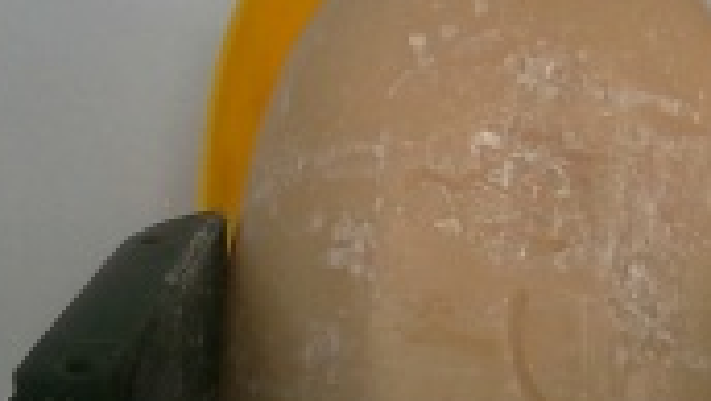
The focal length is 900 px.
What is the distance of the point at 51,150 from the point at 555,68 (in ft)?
0.398

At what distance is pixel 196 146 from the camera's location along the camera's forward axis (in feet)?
0.581

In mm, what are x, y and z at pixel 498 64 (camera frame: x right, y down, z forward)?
(13, -12, 81)

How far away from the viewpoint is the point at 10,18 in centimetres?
18.3

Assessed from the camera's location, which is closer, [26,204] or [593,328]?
[593,328]

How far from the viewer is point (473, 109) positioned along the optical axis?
0.263ft

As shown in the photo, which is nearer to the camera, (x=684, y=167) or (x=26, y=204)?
(x=684, y=167)

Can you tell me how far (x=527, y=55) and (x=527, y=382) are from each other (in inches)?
1.16

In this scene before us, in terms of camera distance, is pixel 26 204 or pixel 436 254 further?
pixel 26 204

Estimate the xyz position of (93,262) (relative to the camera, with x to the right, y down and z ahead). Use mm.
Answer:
(-48, 12, 169)

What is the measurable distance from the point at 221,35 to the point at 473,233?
0.395ft

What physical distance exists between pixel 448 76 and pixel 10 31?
0.420ft

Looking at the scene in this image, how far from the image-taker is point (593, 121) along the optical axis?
7.9 centimetres

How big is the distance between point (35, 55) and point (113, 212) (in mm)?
36

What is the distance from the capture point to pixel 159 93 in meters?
0.180

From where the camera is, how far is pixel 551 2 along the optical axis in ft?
0.277

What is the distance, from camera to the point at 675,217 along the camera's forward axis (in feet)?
0.254

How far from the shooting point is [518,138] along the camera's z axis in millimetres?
79

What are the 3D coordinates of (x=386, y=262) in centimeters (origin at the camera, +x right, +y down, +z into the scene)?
(0.3, 0.5, 7.7)

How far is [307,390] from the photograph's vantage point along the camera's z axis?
0.078 m

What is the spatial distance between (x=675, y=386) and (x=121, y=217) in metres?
0.122
